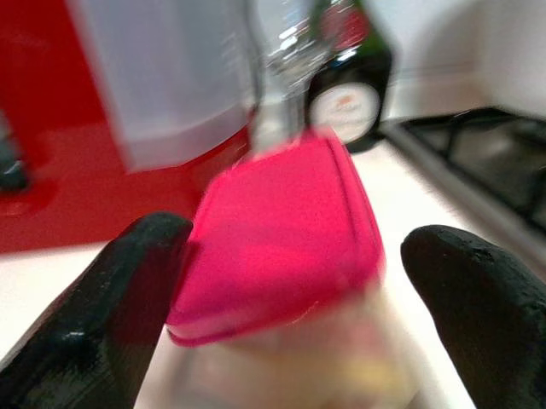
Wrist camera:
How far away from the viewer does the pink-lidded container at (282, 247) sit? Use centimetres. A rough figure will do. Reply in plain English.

Along the camera's viewing axis, the pink-lidded container at (282, 247) is 10 centimetres out.

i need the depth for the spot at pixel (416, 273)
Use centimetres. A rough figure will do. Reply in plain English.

The range from the camera to the spot at pixel (416, 273) is 10 centimetres.

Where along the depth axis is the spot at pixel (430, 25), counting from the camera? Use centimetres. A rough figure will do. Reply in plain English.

The distance between the lens and the spot at pixel (430, 25) is 37 centimetres.

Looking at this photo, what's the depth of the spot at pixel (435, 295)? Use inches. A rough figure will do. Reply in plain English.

The z-distance from the camera to the spot at pixel (435, 295) is 3 inches.

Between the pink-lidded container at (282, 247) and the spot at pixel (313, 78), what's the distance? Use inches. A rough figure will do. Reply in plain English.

In the real scene, the pink-lidded container at (282, 247) and the spot at pixel (313, 78) are separated by 8 inches, point to point.

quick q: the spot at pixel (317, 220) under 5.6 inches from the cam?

yes

